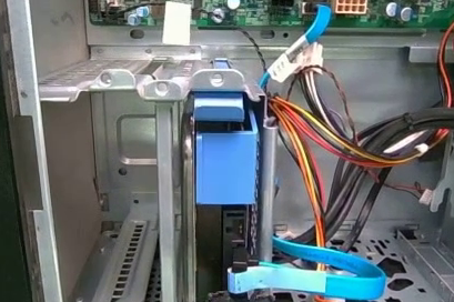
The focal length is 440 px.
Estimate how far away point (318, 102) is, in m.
0.278
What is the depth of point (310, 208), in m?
0.323
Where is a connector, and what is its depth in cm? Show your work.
Pixel: (346, 3)
Opposite edges: (333, 4), (366, 4)
Apparent span = 366 - 333 = 33 px
Physical span: about 2.0 cm
Distance from the camera = focal length * physical span / apparent span = 440 * 2.0 / 33 = 26.7 cm
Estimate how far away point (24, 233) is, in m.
0.145
